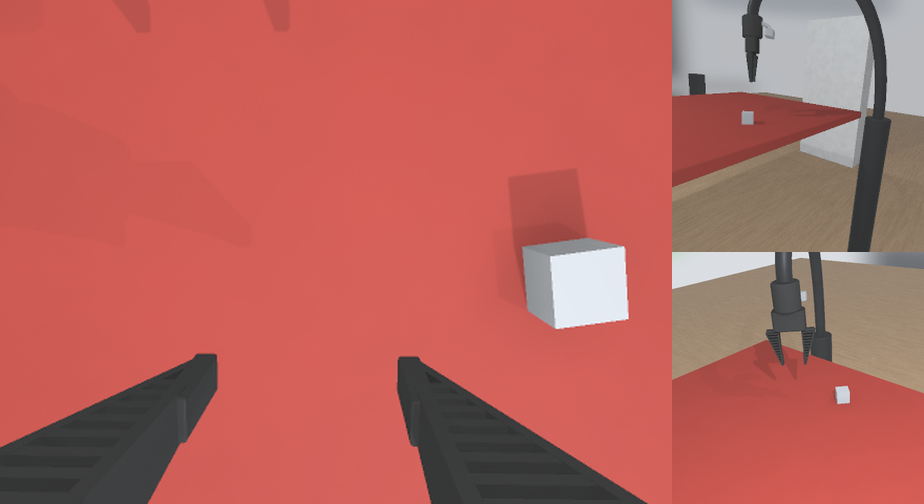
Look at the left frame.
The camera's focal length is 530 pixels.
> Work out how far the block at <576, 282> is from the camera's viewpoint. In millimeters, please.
about 245mm
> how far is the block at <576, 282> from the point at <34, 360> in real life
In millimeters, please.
about 279mm
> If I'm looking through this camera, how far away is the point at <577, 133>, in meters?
about 0.270m
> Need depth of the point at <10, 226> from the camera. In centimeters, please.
about 27.2cm
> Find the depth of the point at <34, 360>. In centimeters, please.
about 28.2cm
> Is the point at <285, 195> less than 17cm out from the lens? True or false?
false
